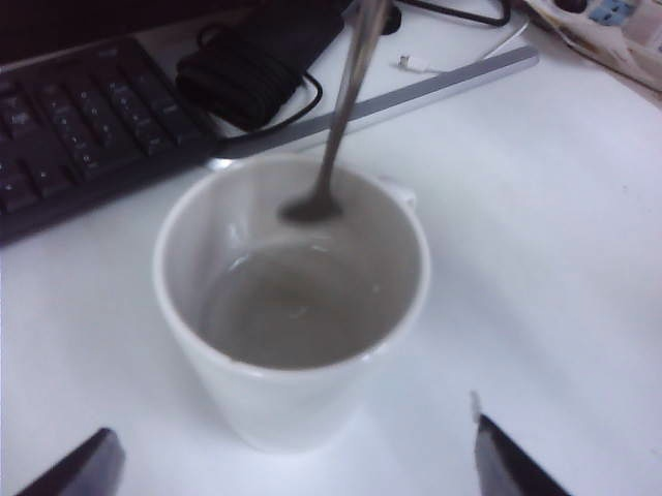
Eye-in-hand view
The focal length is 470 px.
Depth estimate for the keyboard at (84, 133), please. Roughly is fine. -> 0.30m
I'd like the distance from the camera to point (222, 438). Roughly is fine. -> 0.23m
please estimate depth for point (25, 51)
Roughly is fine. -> 0.34m
